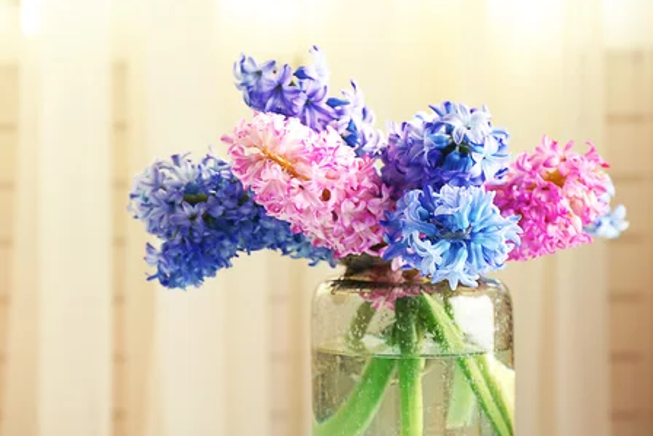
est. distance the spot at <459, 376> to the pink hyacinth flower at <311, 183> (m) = 0.153
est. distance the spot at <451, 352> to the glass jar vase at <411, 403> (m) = 0.037
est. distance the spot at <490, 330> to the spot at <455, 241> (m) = 0.123
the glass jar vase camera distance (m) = 0.971
